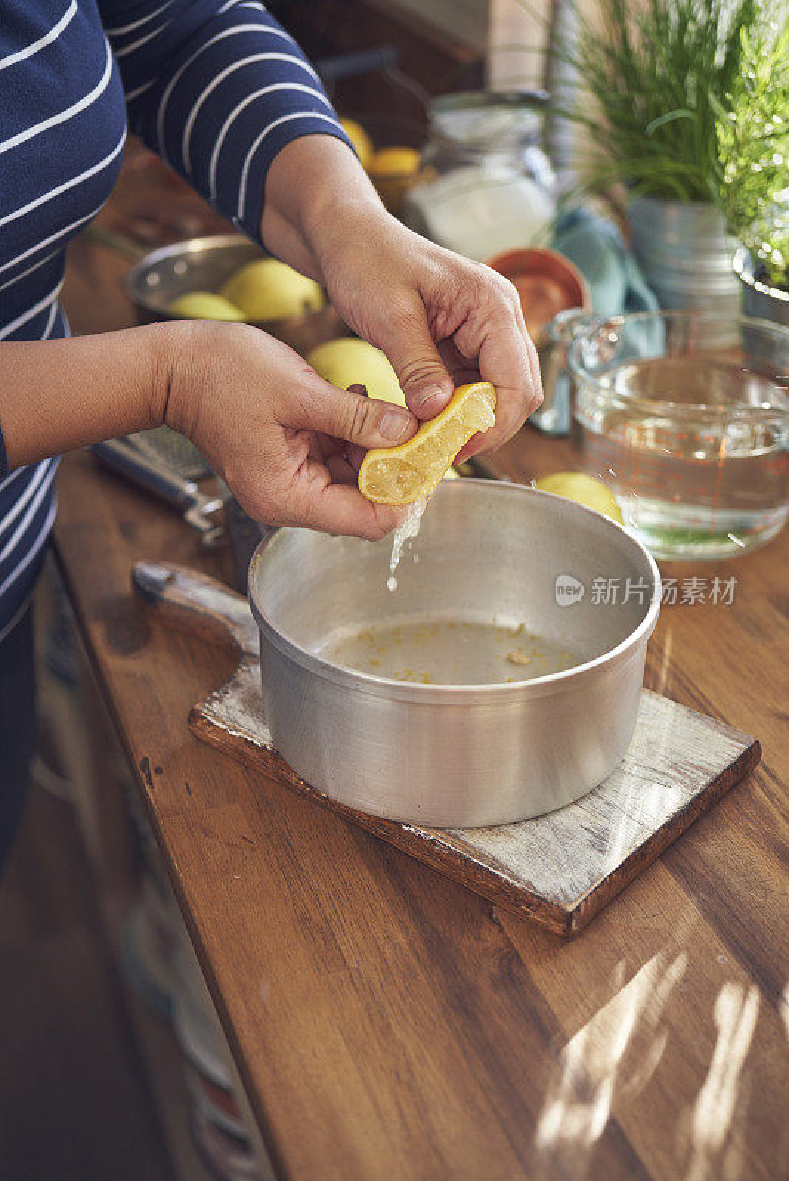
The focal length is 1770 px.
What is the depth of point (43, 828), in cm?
170.4
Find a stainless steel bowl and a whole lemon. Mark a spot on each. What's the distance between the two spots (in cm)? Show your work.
Stainless steel bowl: at (457, 719), depth: about 82.3 cm
Whole lemon: at (272, 291), depth: about 128.0 cm
Difference across the image: about 30.0 cm
Depth difference = 128.0 - 82.3 = 45.7 cm
Total distance = sqrt(difference across the image^2 + depth difference^2) = sqrt(30.0^2 + 45.7^2) = 54.7 cm
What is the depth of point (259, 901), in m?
0.857
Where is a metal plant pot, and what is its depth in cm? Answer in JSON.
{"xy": [684, 254], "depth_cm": 127.0}
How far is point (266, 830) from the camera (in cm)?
89.2
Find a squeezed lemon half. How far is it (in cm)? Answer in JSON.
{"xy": [427, 449], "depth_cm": 87.6}
